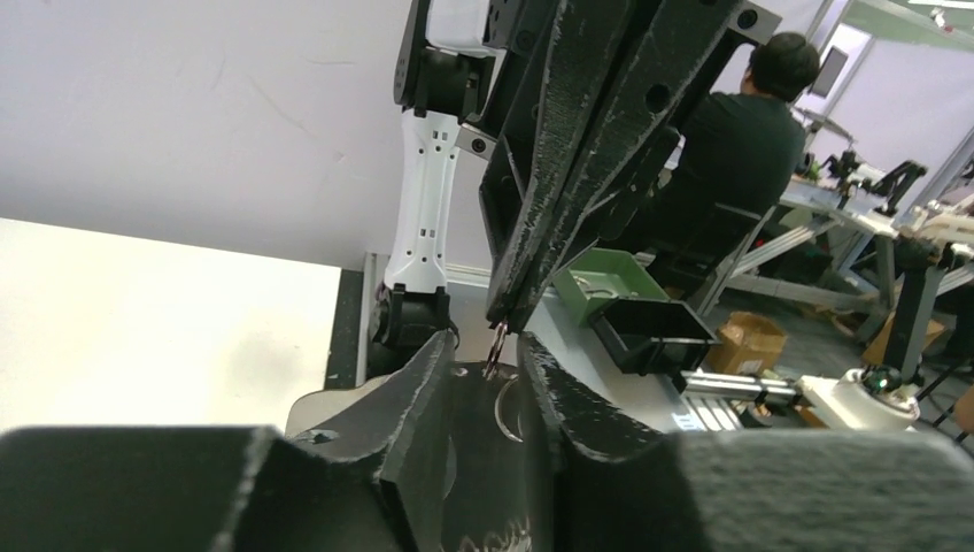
[request] Must the black bin at pixel (638, 324) go left or right to be in the horizontal centre of the picture?
[reply] left
[request] How do I get the black bin at pixel (638, 324) to the location of the green tray at pixel (603, 276)? Answer in camera directions: left/right, up/down, forward/back. Give it in centimeters.
[reply] left by 2.2, then up by 8.7, then forward by 17.8
[request] Compared with 44 cm, is the black bin at pixel (638, 324) wider?
[reply] no
